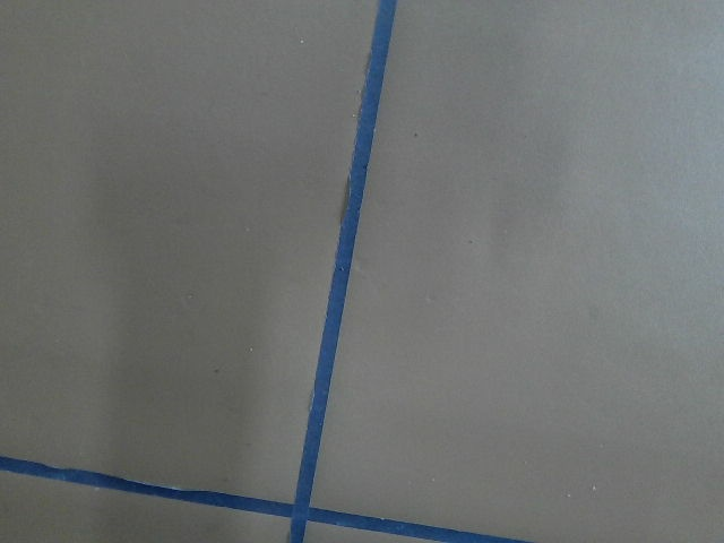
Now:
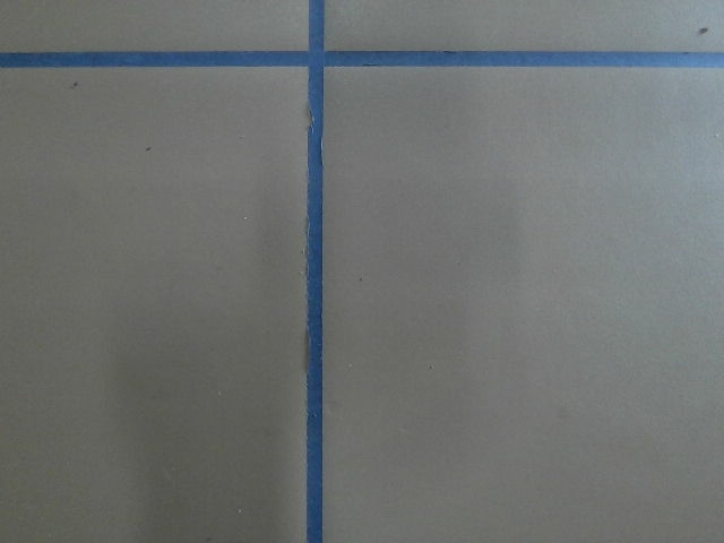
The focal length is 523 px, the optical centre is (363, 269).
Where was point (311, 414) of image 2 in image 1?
[339, 267]
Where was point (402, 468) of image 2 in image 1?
[420, 337]
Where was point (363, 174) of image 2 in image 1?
[441, 14]
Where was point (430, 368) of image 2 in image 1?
[470, 242]
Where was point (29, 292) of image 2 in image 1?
[56, 84]
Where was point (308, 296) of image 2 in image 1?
[356, 143]
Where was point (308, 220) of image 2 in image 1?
[370, 56]
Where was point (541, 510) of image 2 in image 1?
[549, 401]
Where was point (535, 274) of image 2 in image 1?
[603, 162]
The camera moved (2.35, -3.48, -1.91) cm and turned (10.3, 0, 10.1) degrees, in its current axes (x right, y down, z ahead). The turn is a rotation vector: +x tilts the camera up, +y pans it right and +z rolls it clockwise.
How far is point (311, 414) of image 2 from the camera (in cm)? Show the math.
Match in image 1: (339, 267)
Lens distortion: small
Without the rotation = (339, 267) rotated by (-10.3, 0, -10.1) degrees = (347, 366)
Disparity in y = 366 - 414 = -48 px
Pixels from centre = 366 - 269 = 97 px
Depth = (focal length * move down - pixels from centre * move ahead) / disparity = (523 * (-3.48) - 97 * (-1.91)) / (-48) = (-1820.04 - (-185.27)) / (-48) = -1634.77 / (-48) = 34.1 cm
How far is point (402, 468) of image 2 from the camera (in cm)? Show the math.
Match in image 1: (420, 337)
Lens distortion: small
Without the rotation = (420, 337) rotated by (-10.3, 0, -10.1) degrees = (442, 424)
Disparity in y = 424 - 468 = -44 px
Pixels from centre = 424 - 269 = 155 px
Depth = (focal length * move down - pixels from centre * move ahead) / disparity = (523 * (-3.48) - 155 * (-1.91)) / (-44) = (-1820.04 - (-296.05)) / (-44) = -1523.99 / (-44) = 34.6 cm
